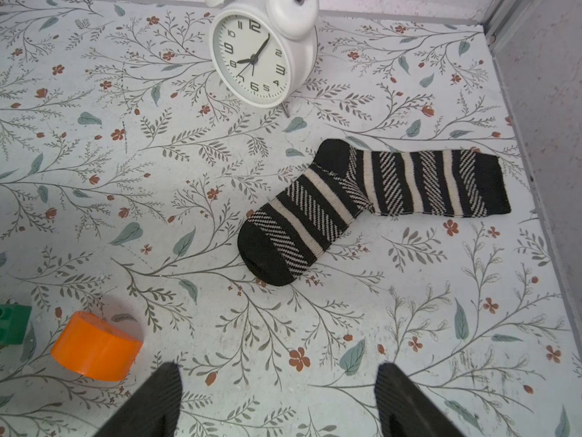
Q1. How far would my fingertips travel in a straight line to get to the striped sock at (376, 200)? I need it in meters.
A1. 0.247m

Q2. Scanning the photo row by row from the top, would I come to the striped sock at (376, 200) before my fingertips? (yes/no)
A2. yes

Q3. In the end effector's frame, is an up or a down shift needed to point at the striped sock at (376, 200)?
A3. down

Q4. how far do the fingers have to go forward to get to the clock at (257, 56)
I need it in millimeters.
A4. 273mm

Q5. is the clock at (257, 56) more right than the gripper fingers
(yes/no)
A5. no

